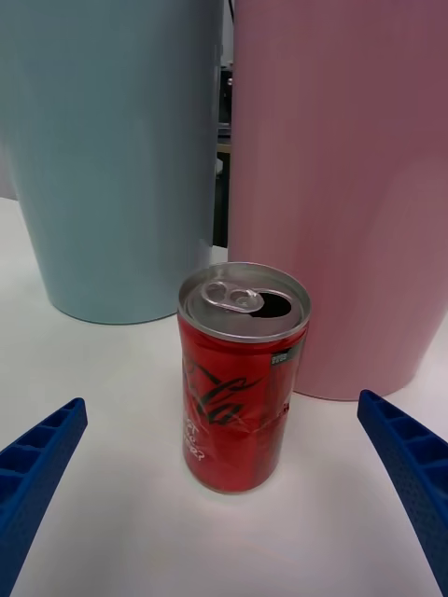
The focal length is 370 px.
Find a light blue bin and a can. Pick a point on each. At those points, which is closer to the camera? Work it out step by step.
Light blue bin: pixel (111, 159), depth ≈ 21.4 cm
Can: pixel (243, 372), depth ≈ 13.1 cm
Depths: 13.1 < 21.4
Answer: can
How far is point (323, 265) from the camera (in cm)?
18.0
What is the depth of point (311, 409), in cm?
22.6
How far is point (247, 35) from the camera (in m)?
0.159
